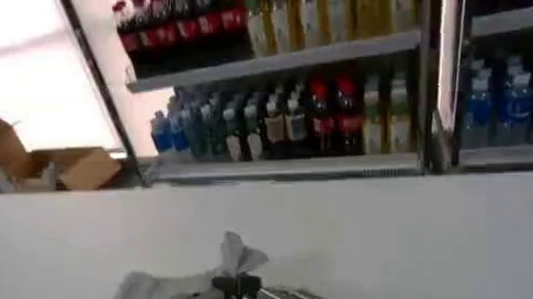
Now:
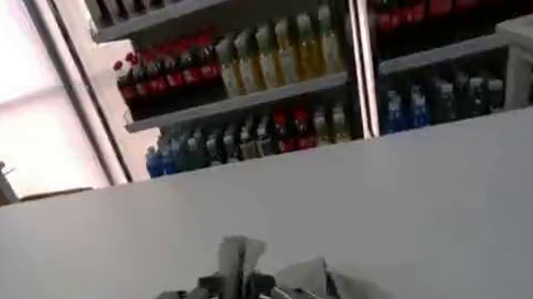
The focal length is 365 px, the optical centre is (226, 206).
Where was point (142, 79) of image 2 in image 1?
[146, 25]
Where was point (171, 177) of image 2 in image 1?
[127, 195]
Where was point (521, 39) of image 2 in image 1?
out of view
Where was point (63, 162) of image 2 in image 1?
[73, 117]
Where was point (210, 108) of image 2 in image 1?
[229, 70]
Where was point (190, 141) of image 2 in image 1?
[203, 109]
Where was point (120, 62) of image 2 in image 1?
[122, 3]
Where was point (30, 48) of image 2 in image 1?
out of view
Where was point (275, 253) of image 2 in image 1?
out of view
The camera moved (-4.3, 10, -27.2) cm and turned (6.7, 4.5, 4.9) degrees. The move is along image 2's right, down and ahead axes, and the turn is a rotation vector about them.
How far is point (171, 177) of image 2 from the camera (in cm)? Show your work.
In image 1: (127, 195)
Lens distortion: small
Corrected for the turn = (127, 195) rotated by (-6.7, -4.5, -4.9) degrees = (96, 248)
Parallax in x = 96 - 171 = -75 px
Pixels from centre = 96 - 226 = -130 px
Depth = (focal length · move right - pixels from centre · move ahead) / parallax = (365 · (-4.3) - (-130) · (-27.2)) / (-75) = (-1569.5 - 3536) / (-75) = -5105.5 / (-75) = 68.1 cm
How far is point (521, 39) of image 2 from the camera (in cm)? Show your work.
In image 1: out of view, so can't triangulate
Depth ≈ 82.3 cm
